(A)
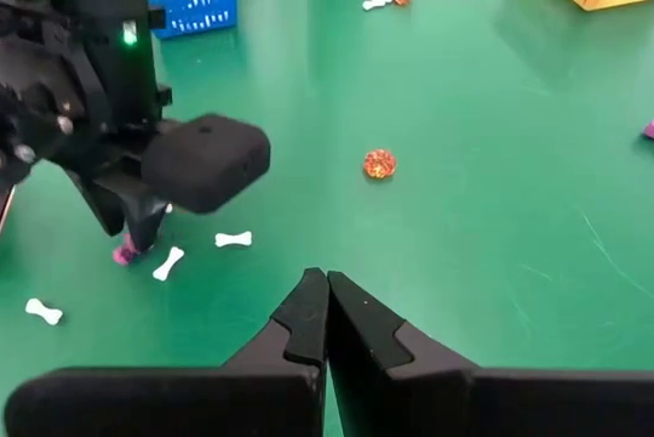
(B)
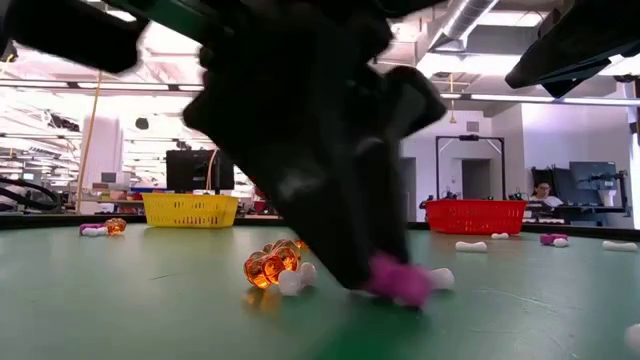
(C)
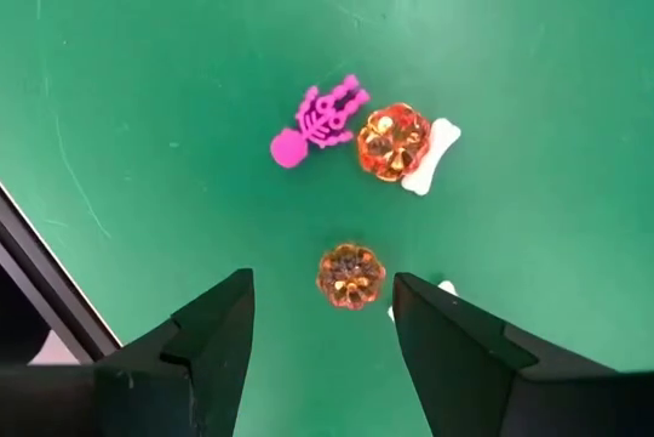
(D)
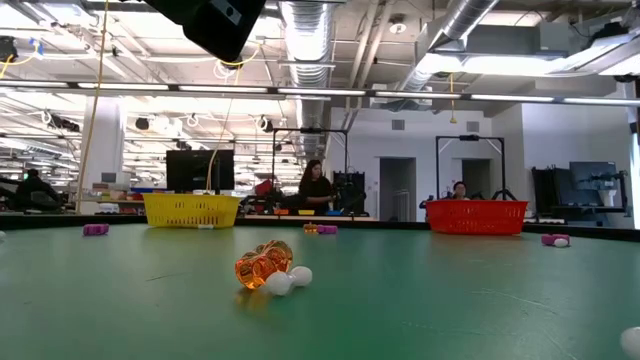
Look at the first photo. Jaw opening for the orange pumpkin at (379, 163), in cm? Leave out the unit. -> 2.5
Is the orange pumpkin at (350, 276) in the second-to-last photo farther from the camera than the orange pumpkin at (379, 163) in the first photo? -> no
